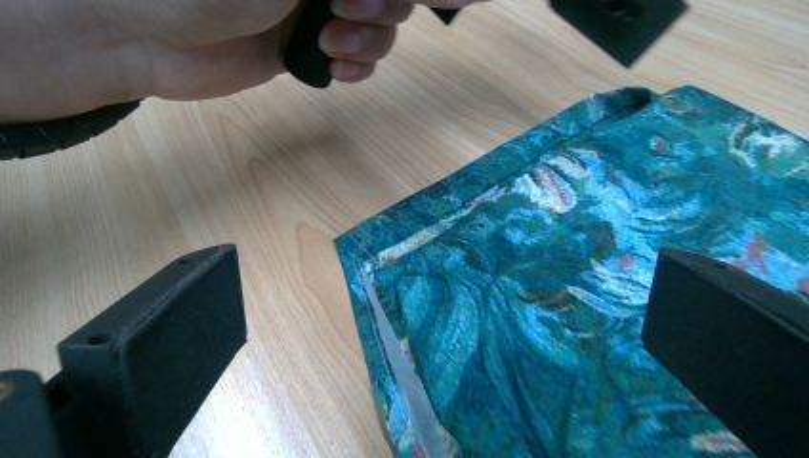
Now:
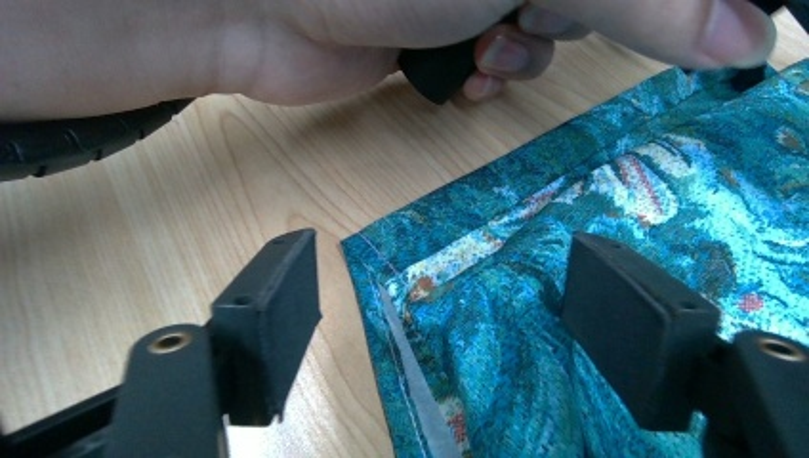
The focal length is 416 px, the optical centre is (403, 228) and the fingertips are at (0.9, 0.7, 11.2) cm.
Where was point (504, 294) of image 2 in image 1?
[437, 260]
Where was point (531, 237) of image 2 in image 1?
[462, 224]
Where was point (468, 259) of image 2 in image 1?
[421, 244]
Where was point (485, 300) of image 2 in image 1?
[424, 264]
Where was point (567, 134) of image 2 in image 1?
[500, 154]
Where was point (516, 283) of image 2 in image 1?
[446, 252]
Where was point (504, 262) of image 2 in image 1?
[440, 240]
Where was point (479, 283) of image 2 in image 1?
[421, 254]
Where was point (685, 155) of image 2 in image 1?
[582, 162]
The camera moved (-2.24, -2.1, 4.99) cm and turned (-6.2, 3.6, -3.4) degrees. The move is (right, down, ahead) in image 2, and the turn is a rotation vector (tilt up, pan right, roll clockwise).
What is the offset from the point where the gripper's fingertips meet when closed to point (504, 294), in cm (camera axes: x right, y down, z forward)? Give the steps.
Match in image 1: (437, 260)
Lens distortion: small
Without the rotation = (437, 260) rotated by (6.2, -3.6, 3.4) degrees = (410, 216)
Parallax in x = 410 − 504 = -94 px
Pixels from centre = 410 − 403 = 7 px
Depth = (focal length × move right − pixels from centre × move ahead) ÷ parallax = (416 × (-2.24) − 7 × 4.99) ÷ (-94) = (-931.84 − 34.93) ÷ (-94) = -966.77 ÷ (-94) = 10.3 cm
Right of the camera = (x − centre x) × depth ÷ focal length = (504 − 403) × 10.3 ÷ 416 = 2.5 cm
Down from the camera = (y − centre y) × depth ÷ focal length = (294 − 228) × 10.3 ÷ 416 = 1.6 cm
Offset = (right, down, depth) − fingertips = (2.5, 1.6, 10.3) − (0.9, 0.7, 11.2) = (1.6, 0.9, -0.9) cm
Between the fingers? yes
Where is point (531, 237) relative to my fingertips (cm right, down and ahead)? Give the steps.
Match in image 1: (462, 224)
Lens distortion: small
Without the rotation = (462, 224) rotated by (6.2, -3.6, 3.4) degrees = (437, 182)
Parallax in x = 437 − 531 = -94 px
Pixels from centre = 437 − 403 = 34 px
Depth = (focal length × move right − pixels from centre × move ahead) ÷ parallax = (416 × (-2.24) − 34 × 4.99) ÷ (-94) = (-931.84 − 169.66) ÷ (-94) = -1101.5 ÷ (-94) = 11.7 cm
Right of the camera = (x − centre x) × depth ÷ focal length = (531 − 403) × 11.7 ÷ 416 = 3.6 cm
Down from the camera = (y − centre y) × depth ÷ focal length = (237 − 228) × 11.7 ÷ 416 = 0.3 cm
Offset = (right, down, depth) − fingertips = (3.6, 0.3, 11.7) − (0.9, 0.7, 11.2) = (2.7, -0.4, 0.5) cm
Between the fingers? maybe
